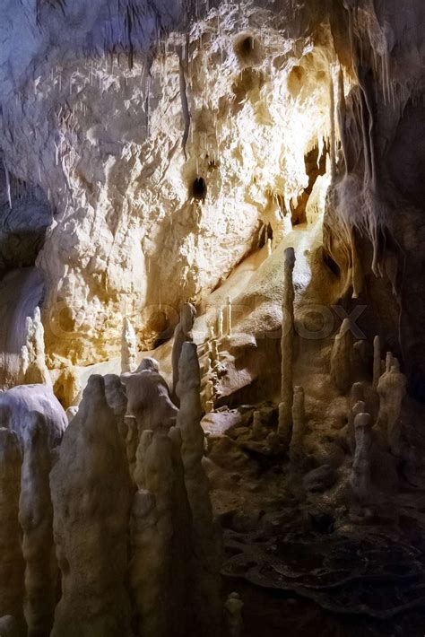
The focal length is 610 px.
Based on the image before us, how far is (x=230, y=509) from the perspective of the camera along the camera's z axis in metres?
7.52

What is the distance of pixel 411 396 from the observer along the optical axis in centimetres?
1113

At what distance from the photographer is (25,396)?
4.76 metres

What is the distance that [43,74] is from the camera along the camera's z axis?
9.44 m

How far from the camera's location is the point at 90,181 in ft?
34.6

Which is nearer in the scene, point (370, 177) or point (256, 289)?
point (370, 177)

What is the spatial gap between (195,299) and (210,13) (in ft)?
19.2

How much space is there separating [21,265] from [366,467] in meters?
8.69

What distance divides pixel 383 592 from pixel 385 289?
6.73 meters

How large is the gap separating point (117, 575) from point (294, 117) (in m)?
10.3

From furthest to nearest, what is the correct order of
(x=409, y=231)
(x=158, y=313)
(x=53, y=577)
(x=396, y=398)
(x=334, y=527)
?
1. (x=158, y=313)
2. (x=409, y=231)
3. (x=396, y=398)
4. (x=334, y=527)
5. (x=53, y=577)

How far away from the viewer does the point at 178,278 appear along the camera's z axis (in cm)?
1249

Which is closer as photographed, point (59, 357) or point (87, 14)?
point (87, 14)

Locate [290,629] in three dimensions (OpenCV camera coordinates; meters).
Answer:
(0.63, 2.50, 4.88)

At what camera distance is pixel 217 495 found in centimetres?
806

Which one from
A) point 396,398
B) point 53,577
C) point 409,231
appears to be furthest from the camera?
point 409,231

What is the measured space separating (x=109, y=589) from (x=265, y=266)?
999 centimetres

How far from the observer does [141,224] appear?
1144 cm

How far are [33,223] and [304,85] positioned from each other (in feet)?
20.1

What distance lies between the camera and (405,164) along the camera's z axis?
10.3 m

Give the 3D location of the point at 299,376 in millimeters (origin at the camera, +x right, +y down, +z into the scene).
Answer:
(1547, 1023, 10750)

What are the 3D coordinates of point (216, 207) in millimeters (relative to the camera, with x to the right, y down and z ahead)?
(82, -2253, 12359)
